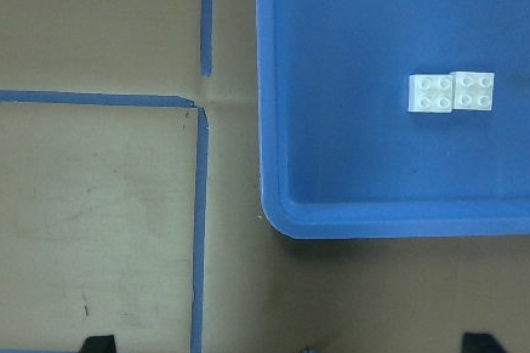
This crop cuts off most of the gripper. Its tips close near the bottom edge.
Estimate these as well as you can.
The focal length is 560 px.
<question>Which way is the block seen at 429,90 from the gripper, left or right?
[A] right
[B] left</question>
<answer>[A] right</answer>
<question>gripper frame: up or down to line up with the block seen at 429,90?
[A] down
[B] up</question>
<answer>[B] up</answer>
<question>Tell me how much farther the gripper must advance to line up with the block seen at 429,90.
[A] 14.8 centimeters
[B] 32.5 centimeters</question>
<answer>[B] 32.5 centimeters</answer>
